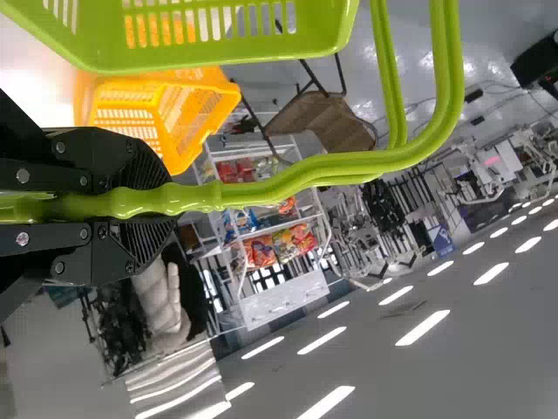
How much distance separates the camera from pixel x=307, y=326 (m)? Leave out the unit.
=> 8.9
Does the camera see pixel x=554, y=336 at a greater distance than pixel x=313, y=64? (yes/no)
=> yes
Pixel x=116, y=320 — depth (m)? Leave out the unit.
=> 3.3
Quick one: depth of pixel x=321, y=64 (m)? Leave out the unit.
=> 2.3
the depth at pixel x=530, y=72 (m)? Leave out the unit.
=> 3.5
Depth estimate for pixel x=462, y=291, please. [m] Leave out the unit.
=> 6.1
